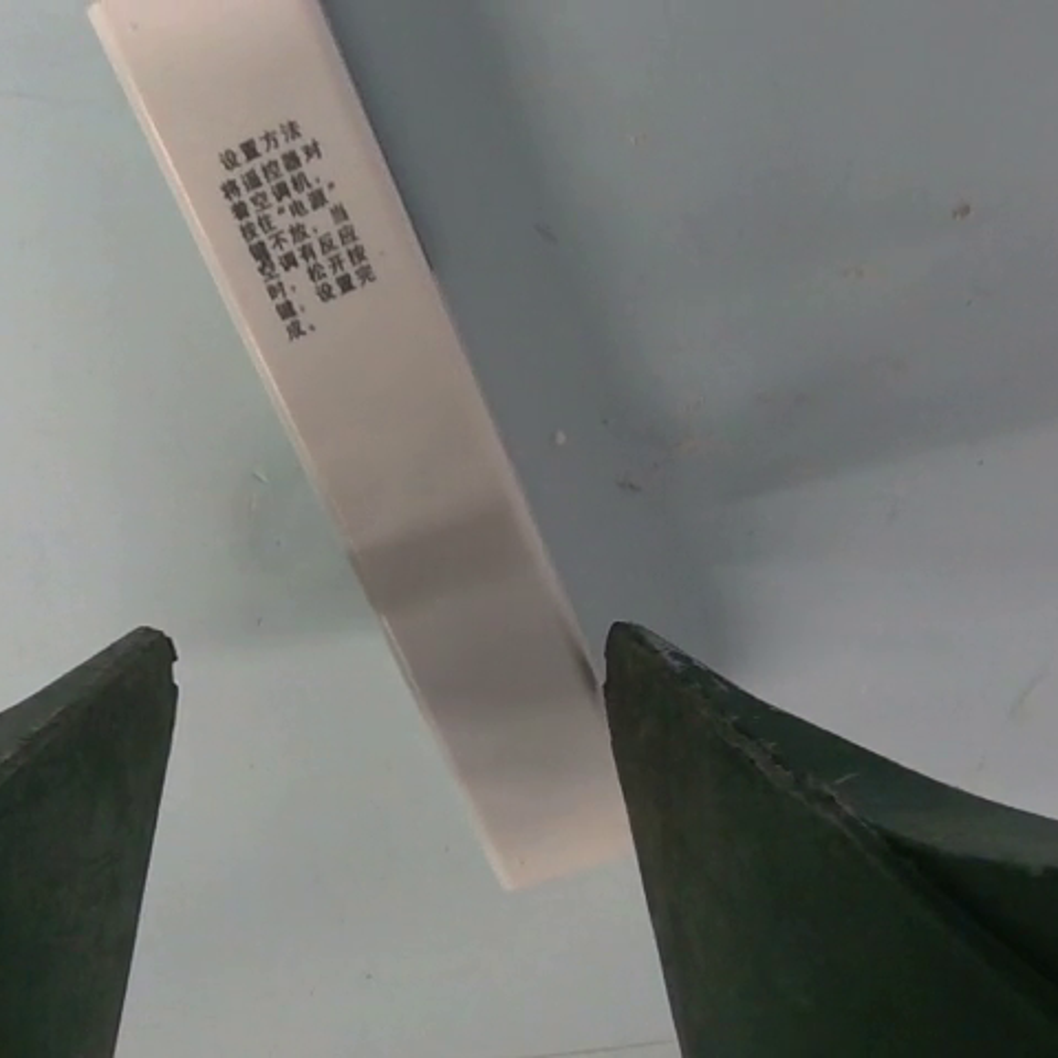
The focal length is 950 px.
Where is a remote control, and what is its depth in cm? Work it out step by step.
Location: (397, 422)
Edges: (299, 454), (472, 372)
Size in the image = sqrt((472 - 299)^2 + (454 - 372)^2) = 191 px
True size ≈ 2.8 cm
Depth = focal length * true size / size in the image = 950 * 2.8 / 191 = 13.9 cm
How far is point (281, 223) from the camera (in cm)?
13.3
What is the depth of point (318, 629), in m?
0.177
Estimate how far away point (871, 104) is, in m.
0.145
